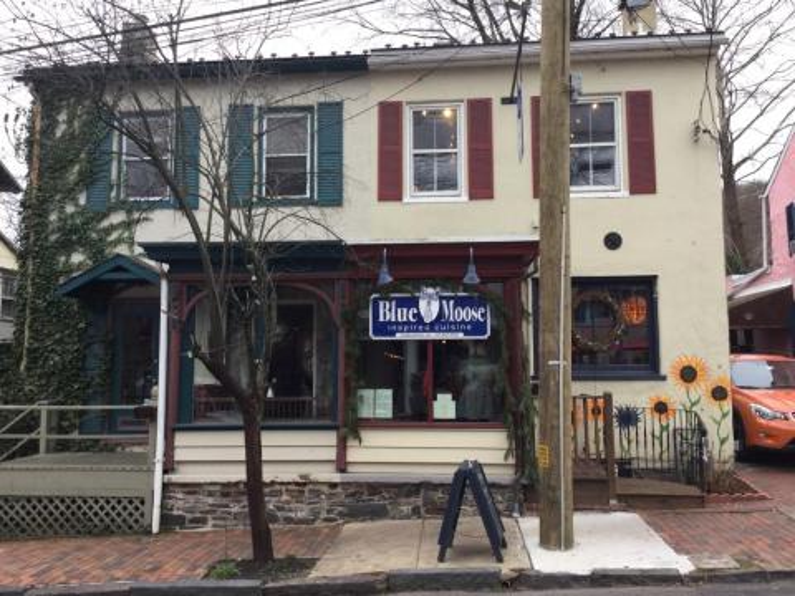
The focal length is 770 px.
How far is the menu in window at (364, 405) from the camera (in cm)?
999.2
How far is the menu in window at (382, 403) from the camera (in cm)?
1001.6
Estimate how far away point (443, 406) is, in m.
9.898
